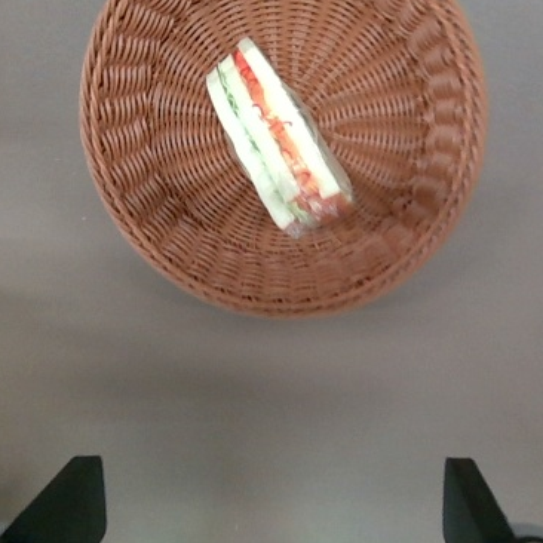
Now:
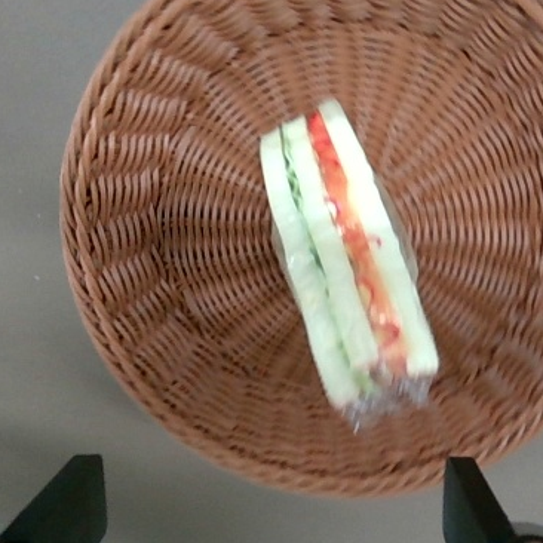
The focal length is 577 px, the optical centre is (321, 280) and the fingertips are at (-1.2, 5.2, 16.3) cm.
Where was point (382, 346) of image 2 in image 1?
[301, 185]
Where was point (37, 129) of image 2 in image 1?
[56, 112]
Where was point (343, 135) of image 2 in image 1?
[255, 59]
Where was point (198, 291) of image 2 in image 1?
[194, 198]
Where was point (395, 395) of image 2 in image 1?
[318, 215]
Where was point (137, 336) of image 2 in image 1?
[160, 235]
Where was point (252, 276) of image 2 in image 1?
[228, 178]
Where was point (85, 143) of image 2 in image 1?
[91, 110]
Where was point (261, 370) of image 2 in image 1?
[252, 244]
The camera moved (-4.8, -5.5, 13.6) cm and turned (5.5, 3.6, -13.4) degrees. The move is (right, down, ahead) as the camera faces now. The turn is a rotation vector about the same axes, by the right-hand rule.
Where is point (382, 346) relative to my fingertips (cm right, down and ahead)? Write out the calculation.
In image 1: (301, 185)
Lens distortion: small
Without the rotation = (301, 185) rotated by (-5.5, -3.6, 13.4) degrees = (281, 234)
Parallax in y = 234 − 346 = -112 px
Pixels from centre = 234 − 280 = -46 px
Depth = (focal length × move down − pixels from centre × move ahead) ÷ parallax = (577 × (-5.5) − (-46) × 13.6) ÷ (-112) = (-3173.5 − (-625.6)) ÷ (-112) = -2547.9 ÷ (-112) = 22.7 cm
Right of the camera = (x − centre x) × depth ÷ focal length = (382 − 321) × 22.7 ÷ 577 = 2.4 cm
Down from the camera = (y − centre y) × depth ÷ focal length = (346 − 280) × 22.7 ÷ 577 = 2.6 cm
Offset = (right, down, depth) − fingertips = (2.4, 2.6, 22.7) − (-1.2, 5.2, 16.3) = (3.6, -2.6, 6.4) cm
Would the fingertips close on that exact spot? no
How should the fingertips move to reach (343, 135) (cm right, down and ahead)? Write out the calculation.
In image 1: (255, 59)
Lens distortion: small
Without the rotation = (255, 59) rotated by (-5.5, -3.6, 13.4) degrees = (267, 106)
Parallax in x = 267 − 343 = -76 px
Pixels from centre = 267 − 321 = -54 px
Depth = (focal length × move right − pixels from centre × move ahead) ÷ parallax = (577 × (-4.8) − (-54) × 13.6) ÷ (-76) = (-2769.6 − (-734.4)) ÷ (-76) = -2035.2 ÷ (-76) = 26.8 cm
Right of the camera = (x − centre x) × depth ÷ focal length = (343 − 321) × 26.8 ÷ 577 = 1.0 cm
Down from the camera = (y − centre y) × depth ÷ focal length = (135 − 280) × 26.8 ÷ 577 = -6.7 cm
Offset = (right, down, depth) − fingertips = (1.0, -6.7, 26.8) − (-1.2, 5.2, 16.3) = (2.2, -11.9, 10.5) cm
Would the fingertips close on that exact spot? no
